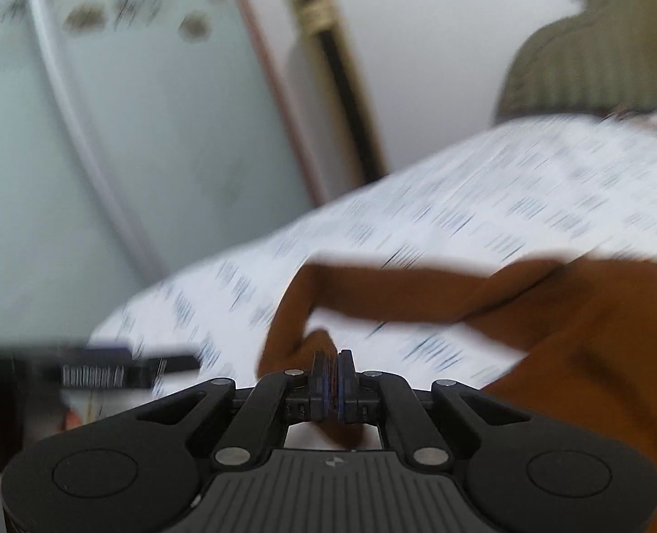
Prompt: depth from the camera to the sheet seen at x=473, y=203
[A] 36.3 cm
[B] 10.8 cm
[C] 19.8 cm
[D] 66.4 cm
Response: A

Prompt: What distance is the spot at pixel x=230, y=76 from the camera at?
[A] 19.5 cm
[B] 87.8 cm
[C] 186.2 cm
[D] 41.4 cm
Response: B

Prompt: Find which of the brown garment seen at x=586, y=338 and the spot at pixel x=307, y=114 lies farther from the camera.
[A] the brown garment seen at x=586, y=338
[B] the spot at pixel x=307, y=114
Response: B

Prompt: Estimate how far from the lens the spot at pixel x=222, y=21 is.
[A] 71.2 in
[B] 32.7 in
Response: B

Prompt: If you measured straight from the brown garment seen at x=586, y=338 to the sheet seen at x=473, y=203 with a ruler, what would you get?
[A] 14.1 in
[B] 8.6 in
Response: B

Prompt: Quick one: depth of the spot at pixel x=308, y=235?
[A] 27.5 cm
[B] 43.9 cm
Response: B

